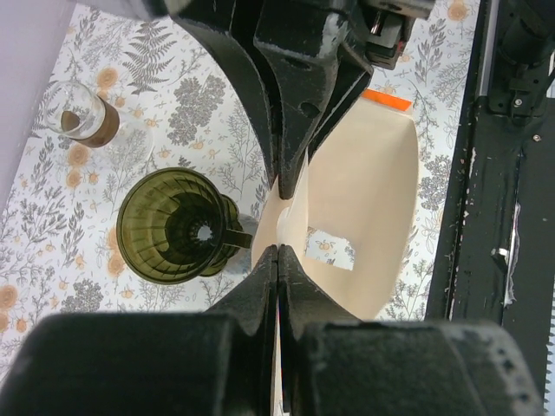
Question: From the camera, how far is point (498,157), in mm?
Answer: 460

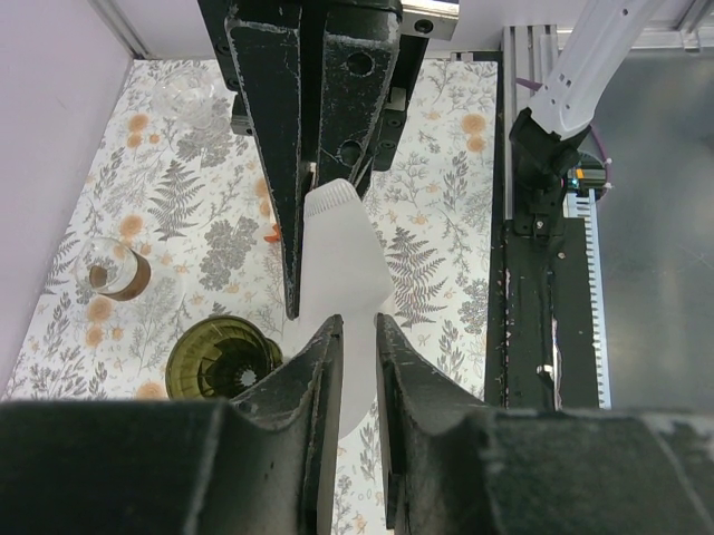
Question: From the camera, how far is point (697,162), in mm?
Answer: 644

